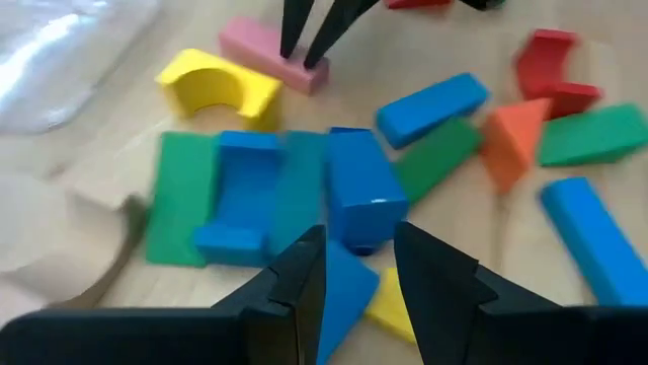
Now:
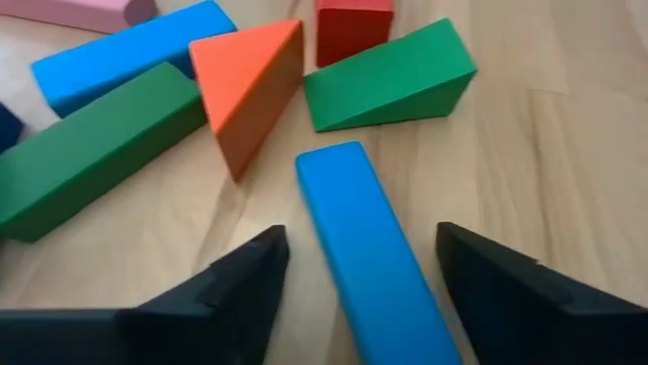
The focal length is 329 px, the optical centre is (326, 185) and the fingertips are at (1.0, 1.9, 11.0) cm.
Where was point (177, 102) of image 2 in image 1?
[468, 144]
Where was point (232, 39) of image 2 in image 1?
[520, 111]
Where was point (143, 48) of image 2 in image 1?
[437, 105]
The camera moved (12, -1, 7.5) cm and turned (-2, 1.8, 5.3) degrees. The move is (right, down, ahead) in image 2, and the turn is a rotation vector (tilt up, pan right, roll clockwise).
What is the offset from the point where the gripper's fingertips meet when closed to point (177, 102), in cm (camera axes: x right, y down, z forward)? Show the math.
In image 1: (468, 144)
Lens distortion: small
Corrected for the turn = (468, 144) rotated by (2, -1.8, -5.3) degrees = (452, 120)
Shift in x = 452 - 177 = 275 px
Pixels from centre = 452 - 326 = 126 px
Depth = (focal length * move right - pixels from centre * move ahead) / shift = (329 * 12 - 126 * 7.5) / 275 = (3948 - 945) / 275 = 3003 / 275 = 10.9 cm
Right of the camera = (x - centre x) * depth / focal length = (177 - 326) * 10.9 / 329 = -4.9 cm
Down from the camera = (y - centre y) * depth / focal length = (102 - 185) * 10.9 / 329 = -2.7 cm
Offset = (right, down, depth) - fingertips = (-4.9, -2.7, 10.9) - (1.0, 1.9, 11.0) = (-5.9, -4.6, -0.1) cm
If I closed now, would that point be between the fingertips? no
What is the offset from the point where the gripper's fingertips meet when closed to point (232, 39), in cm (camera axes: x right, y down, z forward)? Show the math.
In image 1: (520, 111)
Lens distortion: small
Corrected for the turn = (520, 111) rotated by (2, -1.8, -5.3) degrees = (500, 83)
Shift in x = 500 - 232 = 268 px
Pixels from centre = 500 - 326 = 174 px
Depth = (focal length * move right - pixels from centre * move ahead) / shift = (329 * 12 - 174 * 7.5) / 268 = (3948 - 1305) / 268 = 2643 / 268 = 9.9 cm
Right of the camera = (x - centre x) * depth / focal length = (232 - 326) * 9.9 / 329 = -2.8 cm
Down from the camera = (y - centre y) * depth / focal length = (39 - 185) * 9.9 / 329 = -4.4 cm
Offset = (right, down, depth) - fingertips = (-2.8, -4.4, 9.9) - (1.0, 1.9, 11.0) = (-3.8, -6.3, -1.1) cm
If I closed now, would that point be between the fingertips? no
